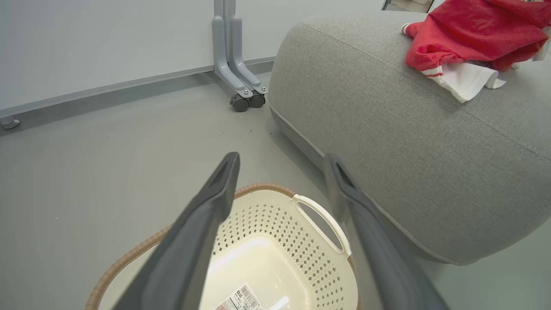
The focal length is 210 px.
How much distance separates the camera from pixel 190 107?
2.224 feet

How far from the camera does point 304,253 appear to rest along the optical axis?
37.6cm

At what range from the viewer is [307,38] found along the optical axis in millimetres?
423

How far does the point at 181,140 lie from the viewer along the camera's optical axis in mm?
577

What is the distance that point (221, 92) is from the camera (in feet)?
2.496

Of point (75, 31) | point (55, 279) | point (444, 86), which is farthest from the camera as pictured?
point (75, 31)

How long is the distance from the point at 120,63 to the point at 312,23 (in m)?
0.513

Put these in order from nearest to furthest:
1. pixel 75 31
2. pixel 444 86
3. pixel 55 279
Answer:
pixel 444 86 → pixel 55 279 → pixel 75 31

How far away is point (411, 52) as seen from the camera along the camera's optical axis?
29.9cm

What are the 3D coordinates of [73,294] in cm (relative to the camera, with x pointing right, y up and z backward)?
(-32.8, -23.6, -31.6)

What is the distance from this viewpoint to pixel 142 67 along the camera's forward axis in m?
0.594

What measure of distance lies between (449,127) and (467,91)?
54mm

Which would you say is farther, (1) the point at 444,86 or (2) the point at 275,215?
(2) the point at 275,215

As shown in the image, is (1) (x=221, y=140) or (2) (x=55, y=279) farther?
(1) (x=221, y=140)

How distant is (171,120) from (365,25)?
55.5 cm

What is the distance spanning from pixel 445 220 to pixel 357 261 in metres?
0.335

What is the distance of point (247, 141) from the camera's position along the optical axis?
61.6 cm

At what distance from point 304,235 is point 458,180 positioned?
23.9 centimetres

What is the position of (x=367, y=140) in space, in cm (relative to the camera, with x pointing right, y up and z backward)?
(15.9, 1.5, -36.4)

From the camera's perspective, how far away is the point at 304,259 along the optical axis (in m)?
0.375

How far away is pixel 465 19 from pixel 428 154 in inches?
8.01

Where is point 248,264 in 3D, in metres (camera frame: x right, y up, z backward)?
(-0.053, -0.219, -0.396)

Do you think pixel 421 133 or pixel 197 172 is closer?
pixel 421 133
